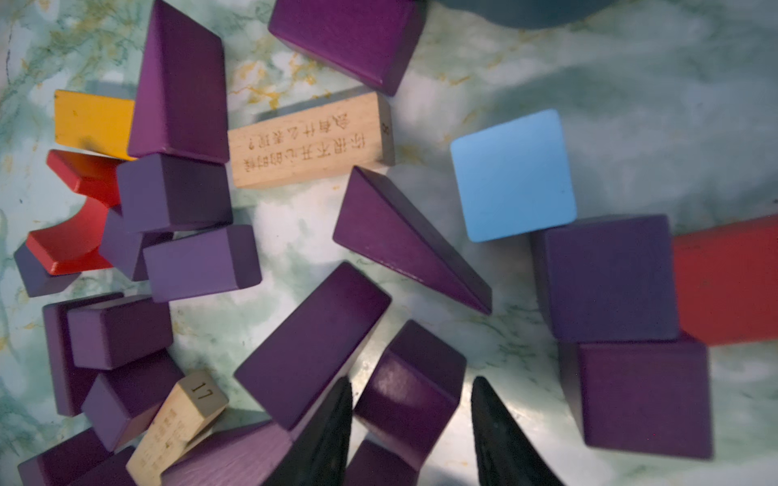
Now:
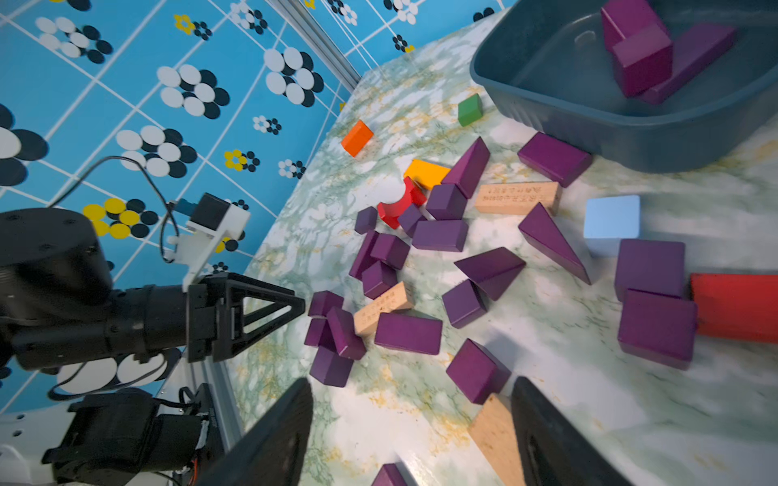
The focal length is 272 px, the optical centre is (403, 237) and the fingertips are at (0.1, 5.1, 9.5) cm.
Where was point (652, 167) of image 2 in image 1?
[542, 18]
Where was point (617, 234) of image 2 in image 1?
[536, 222]
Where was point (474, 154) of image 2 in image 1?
[178, 54]
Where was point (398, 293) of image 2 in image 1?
[181, 408]
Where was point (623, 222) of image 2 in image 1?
[542, 191]
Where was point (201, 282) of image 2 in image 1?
out of view
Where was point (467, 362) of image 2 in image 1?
out of view
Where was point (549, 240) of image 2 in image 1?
[409, 263]
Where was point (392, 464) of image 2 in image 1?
out of view
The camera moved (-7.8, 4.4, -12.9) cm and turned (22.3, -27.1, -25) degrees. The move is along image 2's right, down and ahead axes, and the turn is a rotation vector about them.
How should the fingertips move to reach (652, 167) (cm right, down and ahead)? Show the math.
Same point in image 1: (542, 18)
Lens distortion: small
Corrected for the turn = (542, 18) rotated by (-22.3, 27.1, 25) degrees = (811, 214)
Parallax in x = 811 - 652 = 159 px
Pixels from centre = 811 - 403 = 408 px
Depth = (focal length * move right - pixels from centre * move ahead) / parallax = (272 * (-7.8) - 408 * (-12.9)) / 159 = (-2121.6 - (-5263.2)) / 159 = 3141.6 / 159 = 19.8 cm
Right of the camera: about 18.1 cm
Down from the camera: about -4.7 cm
Offset = (right, down, depth) - fingertips = (18.1, -4.7, 19.8) - (0.1, 5.1, 9.5) = (18.0, -9.8, 10.3) cm
Between the fingers? no
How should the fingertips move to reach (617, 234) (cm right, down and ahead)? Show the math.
Same point in image 1: (536, 222)
Lens distortion: small
Corrected for the turn = (536, 222) rotated by (-22.3, 27.1, 25) degrees = (760, 496)
Parallax in y = 496 - 234 = 262 px
Pixels from centre = 496 - 237 = 259 px
Depth = (focal length * move down - pixels from centre * move ahead) / parallax = (272 * 4.4 - 259 * (-12.9)) / 262 = (1196.8 - (-3341.1)) / 262 = 4537.9 / 262 = 17.3 cm
Right of the camera = (x - centre x) * depth / focal length = (617 - 403) * 17.3 / 272 = 13.6 cm
Down from the camera = (y - centre y) * depth / focal length = (234 - 237) * 17.3 / 272 = -0.2 cm
Offset = (right, down, depth) - fingertips = (13.6, -0.2, 17.3) - (0.1, 5.1, 9.5) = (13.5, -5.3, 7.8) cm
Between the fingers? no
